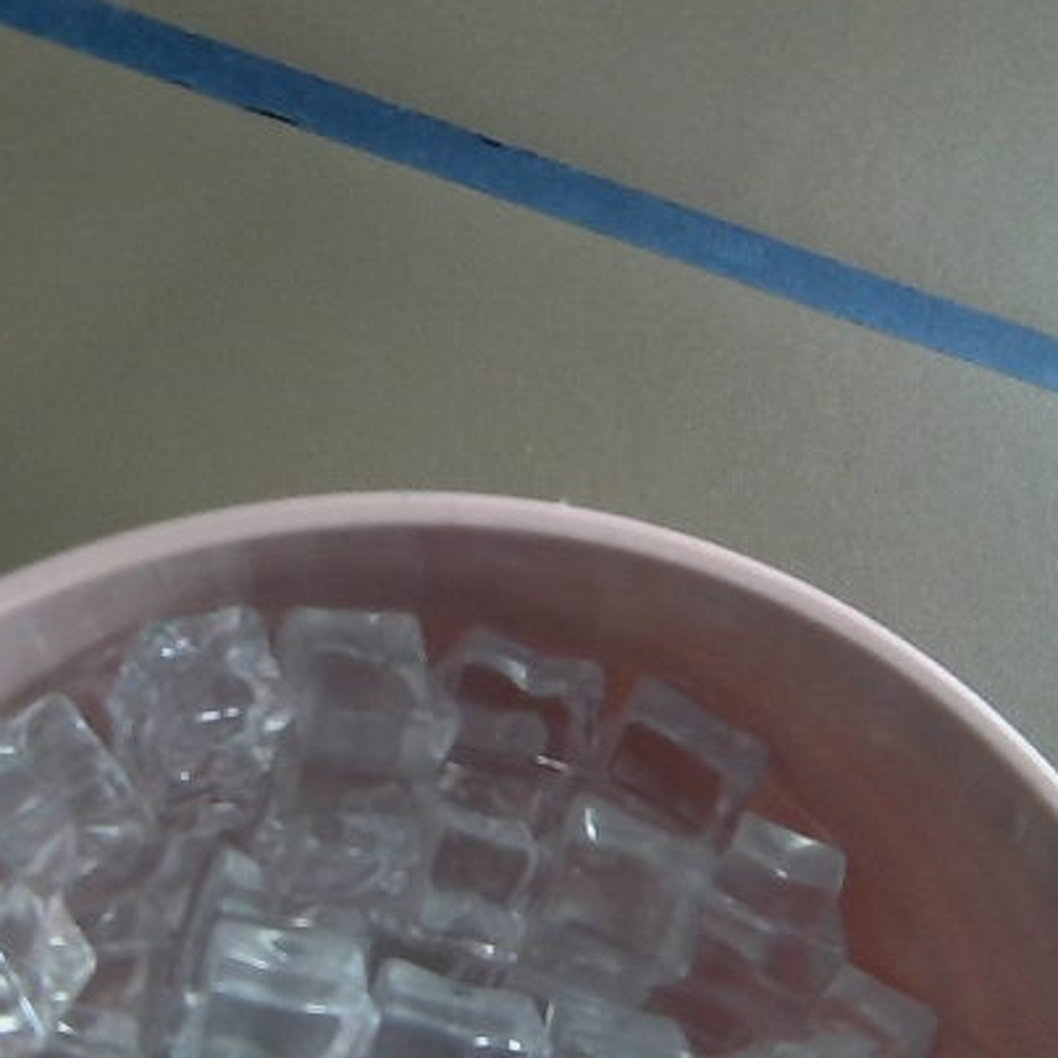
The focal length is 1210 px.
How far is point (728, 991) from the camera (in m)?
0.18
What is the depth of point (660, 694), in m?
0.18
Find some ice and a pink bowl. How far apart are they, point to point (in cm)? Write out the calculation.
Ice: at (198, 702), depth ≈ 16.7 cm
Pink bowl: at (991, 899), depth ≈ 16.3 cm
Difference in the image plane ≈ 11.0 cm
Depth difference = 16.7 - 16.3 = 0.4 cm
Distance = sqrt(difference in the image plane^2 + depth difference^2) = sqrt(11.0^2 + 0.4^2) = 11.0 cm
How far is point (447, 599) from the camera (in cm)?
17.0
